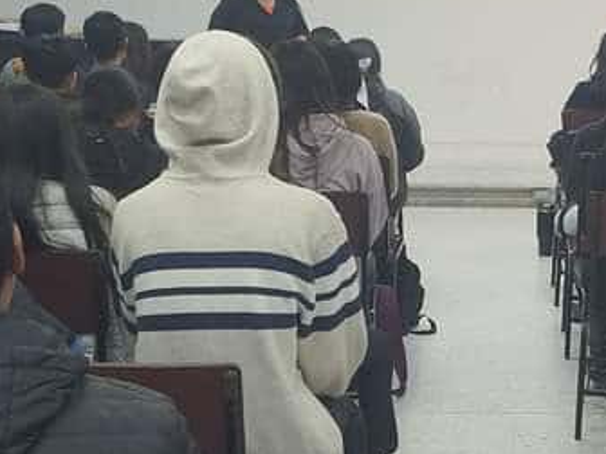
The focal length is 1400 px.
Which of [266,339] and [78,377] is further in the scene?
[266,339]

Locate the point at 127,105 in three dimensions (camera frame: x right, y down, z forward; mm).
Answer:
(-525, -371, 4338)

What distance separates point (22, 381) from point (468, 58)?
365 inches

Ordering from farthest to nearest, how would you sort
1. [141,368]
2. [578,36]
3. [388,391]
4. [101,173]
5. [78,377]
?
[578,36] > [101,173] > [388,391] > [141,368] > [78,377]

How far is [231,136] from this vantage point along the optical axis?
2.65 meters

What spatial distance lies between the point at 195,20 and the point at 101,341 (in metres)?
7.73

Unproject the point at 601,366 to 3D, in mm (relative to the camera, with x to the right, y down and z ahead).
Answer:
(1062, 501, 4931)

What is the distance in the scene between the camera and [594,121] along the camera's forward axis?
19.5 feet

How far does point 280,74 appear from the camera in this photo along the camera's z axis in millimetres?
4164

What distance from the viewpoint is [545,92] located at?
10.5m

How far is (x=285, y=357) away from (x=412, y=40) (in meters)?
8.16

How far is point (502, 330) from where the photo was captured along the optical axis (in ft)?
19.4

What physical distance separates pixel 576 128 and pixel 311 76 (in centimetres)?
230

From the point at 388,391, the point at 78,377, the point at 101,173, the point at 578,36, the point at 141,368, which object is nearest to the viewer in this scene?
the point at 78,377

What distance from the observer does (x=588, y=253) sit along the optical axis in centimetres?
458

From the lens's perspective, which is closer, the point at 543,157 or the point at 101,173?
the point at 101,173

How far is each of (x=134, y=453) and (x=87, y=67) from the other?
4.43 meters

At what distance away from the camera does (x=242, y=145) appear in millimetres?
2647

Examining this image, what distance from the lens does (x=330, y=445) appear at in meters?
2.62

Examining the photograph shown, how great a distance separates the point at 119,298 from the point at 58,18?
4.66 m

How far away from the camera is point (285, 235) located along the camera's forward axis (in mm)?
2571

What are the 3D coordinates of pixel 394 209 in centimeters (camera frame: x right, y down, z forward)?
(34, -6, 522)

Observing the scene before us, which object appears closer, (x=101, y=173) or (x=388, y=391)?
(x=388, y=391)
